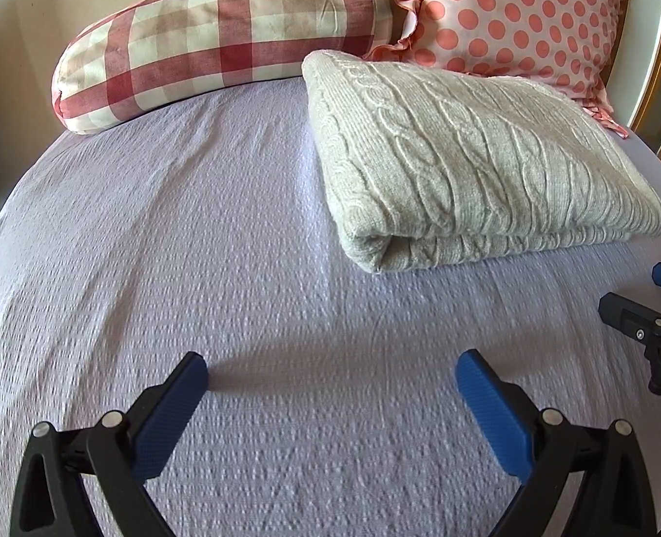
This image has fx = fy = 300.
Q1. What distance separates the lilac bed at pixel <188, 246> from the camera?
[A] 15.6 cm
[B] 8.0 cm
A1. A

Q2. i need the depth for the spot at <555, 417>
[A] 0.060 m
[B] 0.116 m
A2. A

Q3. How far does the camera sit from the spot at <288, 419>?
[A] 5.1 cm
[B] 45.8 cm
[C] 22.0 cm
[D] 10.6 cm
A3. D

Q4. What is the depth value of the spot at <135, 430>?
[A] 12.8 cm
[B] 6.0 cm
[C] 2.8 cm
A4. B

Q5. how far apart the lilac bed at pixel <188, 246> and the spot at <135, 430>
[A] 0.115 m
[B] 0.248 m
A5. A

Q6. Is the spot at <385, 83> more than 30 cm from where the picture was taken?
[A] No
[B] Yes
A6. A

